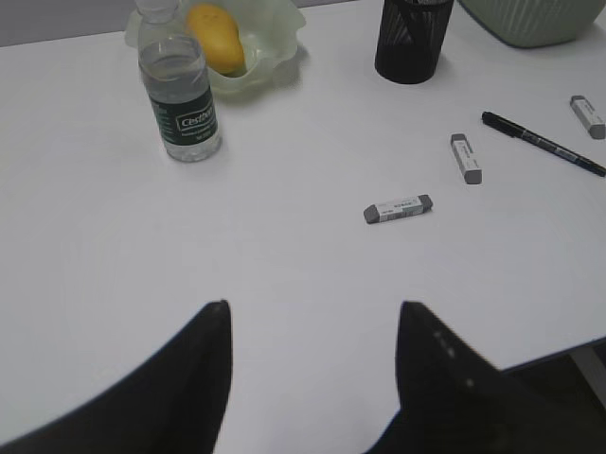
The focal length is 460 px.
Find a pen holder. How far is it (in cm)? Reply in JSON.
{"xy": [413, 24], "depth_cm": 52.1}
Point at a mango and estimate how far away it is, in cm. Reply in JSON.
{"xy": [213, 26], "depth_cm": 55.9}
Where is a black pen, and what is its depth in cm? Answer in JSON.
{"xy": [493, 120], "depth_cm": 52.4}
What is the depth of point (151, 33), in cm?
39.4
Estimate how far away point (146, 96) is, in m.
0.55
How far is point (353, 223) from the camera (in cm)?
43.5
